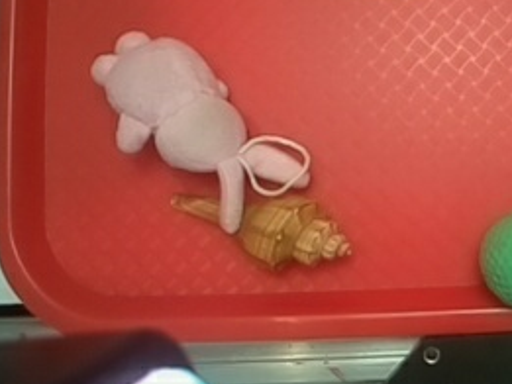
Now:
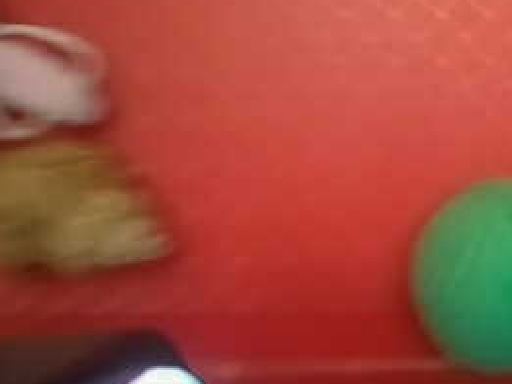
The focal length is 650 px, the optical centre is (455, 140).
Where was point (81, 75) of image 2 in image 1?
[299, 160]
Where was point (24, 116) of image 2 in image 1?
[273, 183]
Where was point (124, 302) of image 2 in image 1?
[320, 284]
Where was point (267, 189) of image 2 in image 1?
[397, 220]
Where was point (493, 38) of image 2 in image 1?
out of view
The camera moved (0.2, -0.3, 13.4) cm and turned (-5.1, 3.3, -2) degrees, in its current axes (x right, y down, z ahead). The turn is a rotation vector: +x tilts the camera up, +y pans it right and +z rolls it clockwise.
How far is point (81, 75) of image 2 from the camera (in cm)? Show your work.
Match in image 1: (299, 160)
Lens distortion: too large to triangulate
Estimated depth ≈ 14.8 cm
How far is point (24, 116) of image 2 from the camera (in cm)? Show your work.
Match in image 1: (273, 183)
Lens distortion: too large to triangulate
Estimated depth ≈ 14.3 cm
